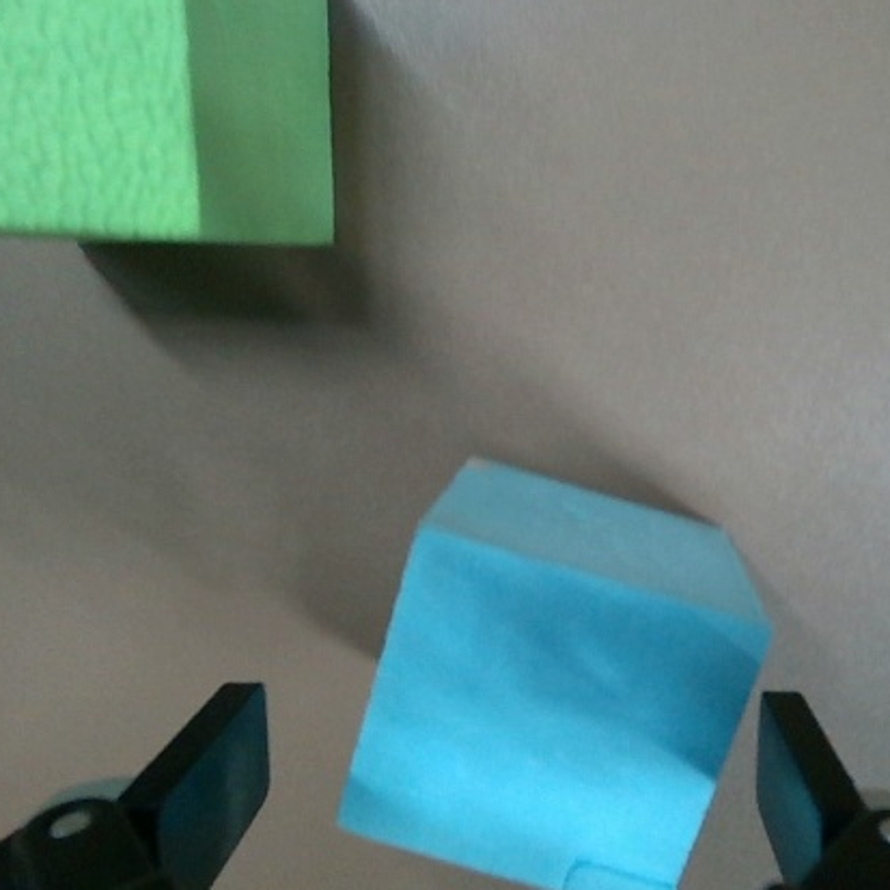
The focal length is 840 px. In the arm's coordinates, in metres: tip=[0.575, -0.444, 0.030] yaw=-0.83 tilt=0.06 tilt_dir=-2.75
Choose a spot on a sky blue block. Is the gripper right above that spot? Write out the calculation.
Sky blue block: pixel (561, 722)
Where the gripper would land: (514, 732)
Error right in the image ≈ 0.011 m
Error up in the image ≈ 0.015 m
Image right, in the arm's axes = (cos(yaw), sin(yaw)) = (cos(-0.83), sin(-0.83)) = (0.675, -0.738)
Image up, in the arm's axes = (-sin(yaw), cos(yaw)) = (0.738, 0.675)
Move = error right · image right + error up · image up = 0.011 · (0.675, -0.738) + 0.015 · (0.738, 0.675) = (0.018, 0.002) m
Goal = tip + move = (0.575, -0.444) + (0.018, 0.002) = (0.593, -0.442) m
Length of the move = √(0.018² + 0.002²) = 0.018 m
Lined up (within 0.02 m)? 0.018 < 0.02, so yes
